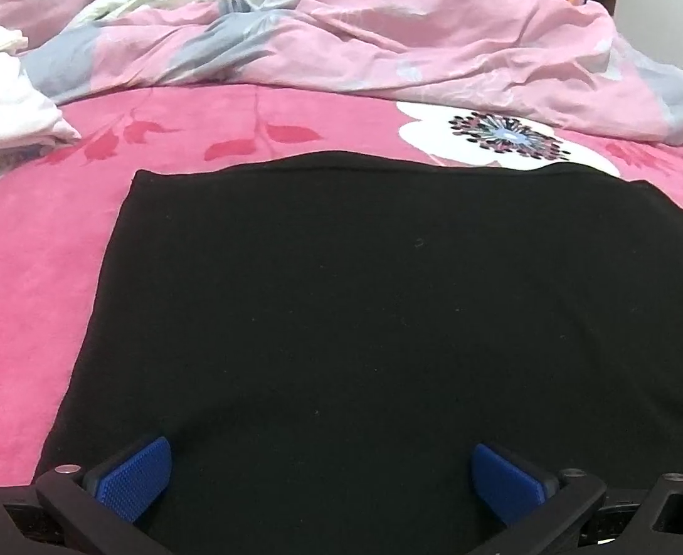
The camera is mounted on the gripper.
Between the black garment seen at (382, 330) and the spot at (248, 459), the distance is 8.0 cm.
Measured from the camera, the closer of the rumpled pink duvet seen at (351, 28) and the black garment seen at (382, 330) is the black garment.
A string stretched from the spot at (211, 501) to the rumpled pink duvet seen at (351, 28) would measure 60.7 cm.
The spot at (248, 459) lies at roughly 14.0 cm from the camera.
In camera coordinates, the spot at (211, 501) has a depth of 12.7 cm.
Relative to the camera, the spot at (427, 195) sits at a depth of 30.6 cm.
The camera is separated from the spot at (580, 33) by 58.7 cm.
